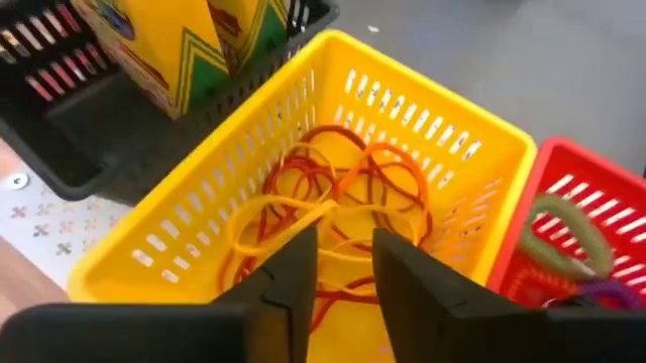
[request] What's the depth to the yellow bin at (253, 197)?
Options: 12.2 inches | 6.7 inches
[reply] 6.7 inches
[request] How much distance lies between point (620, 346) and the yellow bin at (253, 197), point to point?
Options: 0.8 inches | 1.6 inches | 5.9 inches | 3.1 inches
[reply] 5.9 inches
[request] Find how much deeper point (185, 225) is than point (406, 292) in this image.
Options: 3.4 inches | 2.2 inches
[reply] 2.2 inches
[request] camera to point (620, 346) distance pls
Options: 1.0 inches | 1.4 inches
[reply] 1.4 inches
